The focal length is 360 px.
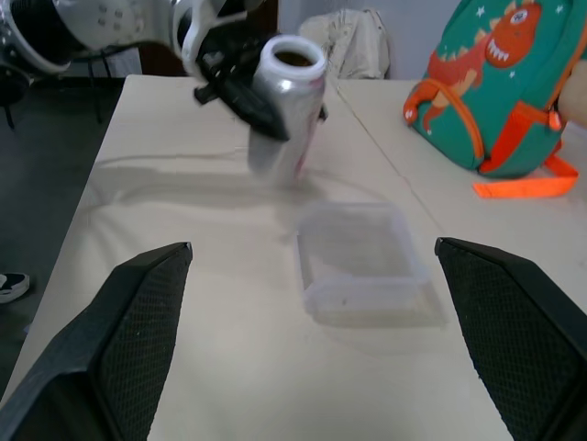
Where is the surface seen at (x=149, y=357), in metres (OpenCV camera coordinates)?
(-0.027, 0.028, 0.071)

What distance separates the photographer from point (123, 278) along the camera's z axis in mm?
71

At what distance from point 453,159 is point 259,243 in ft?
1.17

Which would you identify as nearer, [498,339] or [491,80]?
[498,339]

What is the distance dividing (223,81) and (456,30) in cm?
48.6

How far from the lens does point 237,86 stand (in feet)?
0.93

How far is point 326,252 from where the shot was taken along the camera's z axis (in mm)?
381

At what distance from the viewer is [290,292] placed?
33.9 centimetres

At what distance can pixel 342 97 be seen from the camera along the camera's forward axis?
71.9cm

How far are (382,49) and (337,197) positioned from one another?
105.9 centimetres

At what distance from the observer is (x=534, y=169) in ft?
1.71

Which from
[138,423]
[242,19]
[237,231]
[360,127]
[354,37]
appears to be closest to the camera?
[138,423]

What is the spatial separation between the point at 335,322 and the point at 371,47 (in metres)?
1.22

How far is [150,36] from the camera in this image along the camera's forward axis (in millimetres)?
305

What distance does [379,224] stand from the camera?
42.6 cm

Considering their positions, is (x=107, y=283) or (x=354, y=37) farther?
(x=354, y=37)

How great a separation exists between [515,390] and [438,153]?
0.57 metres

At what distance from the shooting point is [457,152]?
0.55 m

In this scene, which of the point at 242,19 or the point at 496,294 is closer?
the point at 496,294

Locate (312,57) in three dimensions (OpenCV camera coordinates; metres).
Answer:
(0.020, -0.130, 0.300)

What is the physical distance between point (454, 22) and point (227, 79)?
19.56 inches

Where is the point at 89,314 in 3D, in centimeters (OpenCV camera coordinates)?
(-3.4, 1.7, 6.3)

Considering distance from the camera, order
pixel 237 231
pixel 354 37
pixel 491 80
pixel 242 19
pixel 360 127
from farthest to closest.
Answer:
pixel 354 37, pixel 360 127, pixel 491 80, pixel 237 231, pixel 242 19
